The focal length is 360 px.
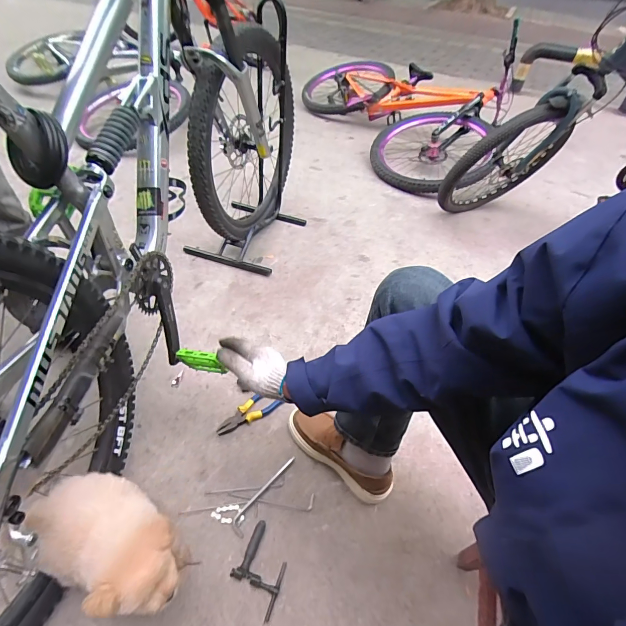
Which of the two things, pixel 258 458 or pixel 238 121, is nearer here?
pixel 258 458

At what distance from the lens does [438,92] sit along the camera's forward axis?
2.016 m

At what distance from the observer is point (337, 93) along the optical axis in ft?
7.466

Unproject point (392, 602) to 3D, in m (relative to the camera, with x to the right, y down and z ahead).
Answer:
(0.150, 0.548, 0.682)

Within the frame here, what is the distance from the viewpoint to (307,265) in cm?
134.9

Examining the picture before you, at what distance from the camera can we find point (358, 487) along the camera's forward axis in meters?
0.800

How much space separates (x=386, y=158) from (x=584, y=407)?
183.7 cm

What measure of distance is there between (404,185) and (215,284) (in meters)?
1.037

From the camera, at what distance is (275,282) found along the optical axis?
4.199 feet

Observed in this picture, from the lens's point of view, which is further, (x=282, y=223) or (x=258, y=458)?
(x=282, y=223)

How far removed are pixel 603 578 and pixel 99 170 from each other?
2.495ft

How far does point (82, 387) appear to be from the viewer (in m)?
0.549

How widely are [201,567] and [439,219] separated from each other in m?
1.492

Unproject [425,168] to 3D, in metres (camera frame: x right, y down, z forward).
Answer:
(0.567, -0.732, 1.819)

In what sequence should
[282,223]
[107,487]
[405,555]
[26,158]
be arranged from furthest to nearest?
[282,223] → [405,555] → [107,487] → [26,158]

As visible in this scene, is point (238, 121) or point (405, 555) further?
point (238, 121)

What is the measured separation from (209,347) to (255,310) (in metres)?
0.191

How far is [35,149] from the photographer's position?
0.498m

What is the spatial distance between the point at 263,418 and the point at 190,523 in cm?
26.9

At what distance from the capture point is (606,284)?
0.208m

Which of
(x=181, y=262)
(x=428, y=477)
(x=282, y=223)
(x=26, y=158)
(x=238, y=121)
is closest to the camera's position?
(x=26, y=158)

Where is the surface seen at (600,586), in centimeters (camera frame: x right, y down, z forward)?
(14.8, 14.0, 18.5)

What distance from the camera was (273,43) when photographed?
1.100 metres
